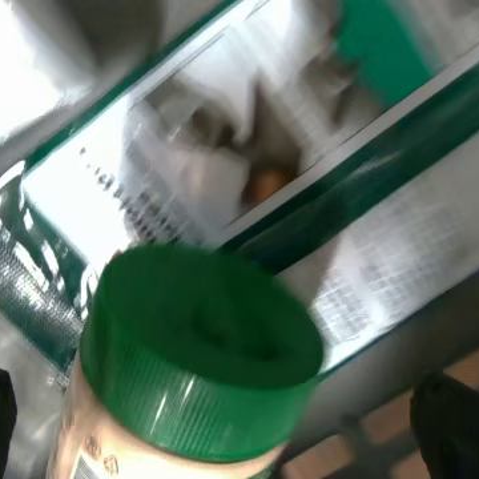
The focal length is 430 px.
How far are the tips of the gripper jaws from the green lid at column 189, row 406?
0.2 in.
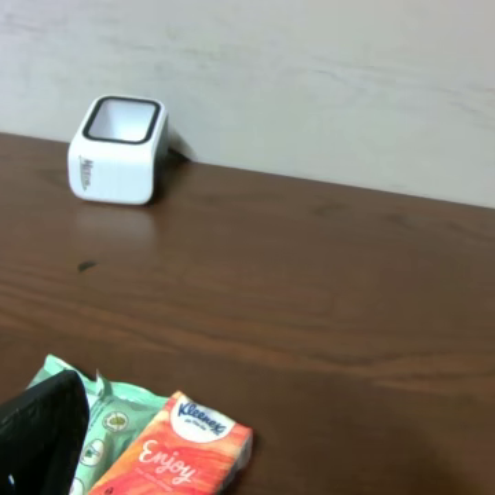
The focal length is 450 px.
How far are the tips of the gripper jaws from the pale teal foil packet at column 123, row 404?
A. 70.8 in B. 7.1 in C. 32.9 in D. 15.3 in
B.
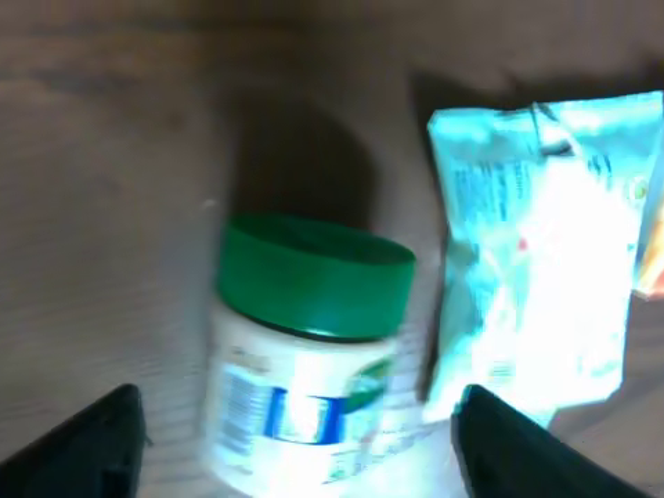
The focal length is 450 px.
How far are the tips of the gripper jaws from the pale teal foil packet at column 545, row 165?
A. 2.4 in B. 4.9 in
B.
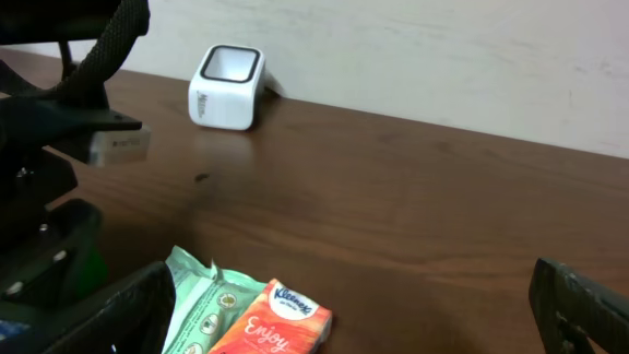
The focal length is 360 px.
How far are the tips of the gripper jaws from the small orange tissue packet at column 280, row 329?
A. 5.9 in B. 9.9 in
A.
